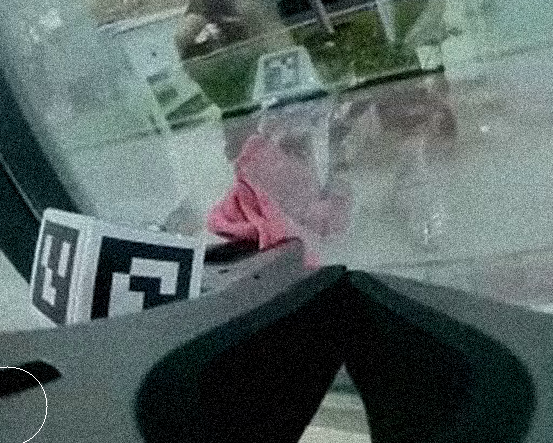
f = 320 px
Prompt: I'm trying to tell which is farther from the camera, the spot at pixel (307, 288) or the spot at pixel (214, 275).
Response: the spot at pixel (214, 275)

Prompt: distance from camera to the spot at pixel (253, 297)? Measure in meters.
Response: 0.092 meters

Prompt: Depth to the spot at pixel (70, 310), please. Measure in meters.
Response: 0.161 meters

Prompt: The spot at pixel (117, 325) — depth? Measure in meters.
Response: 0.078 meters

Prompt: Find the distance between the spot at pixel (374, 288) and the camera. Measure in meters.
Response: 0.097 meters

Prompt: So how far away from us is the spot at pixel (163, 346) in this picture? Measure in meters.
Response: 0.071 meters

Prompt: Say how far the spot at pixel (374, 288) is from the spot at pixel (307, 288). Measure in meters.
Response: 0.020 meters

